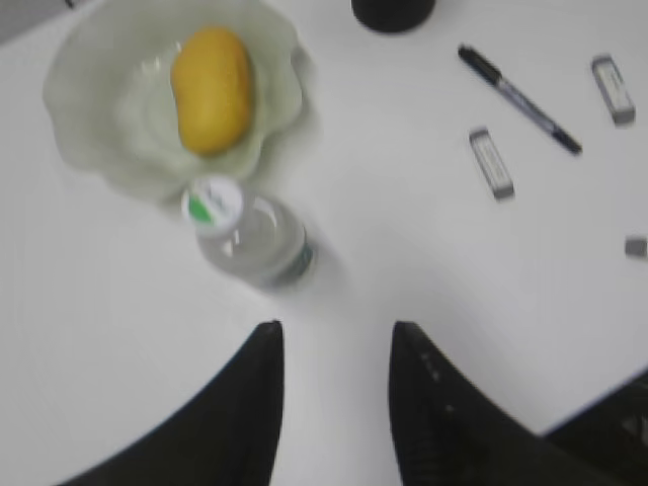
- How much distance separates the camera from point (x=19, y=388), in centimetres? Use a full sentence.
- Point (x=19, y=388) appears at a camera distance of 39.0 centimetres.
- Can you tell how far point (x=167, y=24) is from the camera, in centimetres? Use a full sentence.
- Point (x=167, y=24) lies at roughly 45.0 centimetres from the camera.
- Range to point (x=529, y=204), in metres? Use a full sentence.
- Point (x=529, y=204) has a depth from the camera of 0.392 metres.
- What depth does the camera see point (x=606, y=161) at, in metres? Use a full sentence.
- Looking through the camera, point (x=606, y=161) is about 0.395 metres away.
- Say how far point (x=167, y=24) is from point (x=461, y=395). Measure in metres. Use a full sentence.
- The segment joining point (x=167, y=24) and point (x=461, y=395) has a length of 0.451 metres.
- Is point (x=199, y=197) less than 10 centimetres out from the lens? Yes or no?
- No
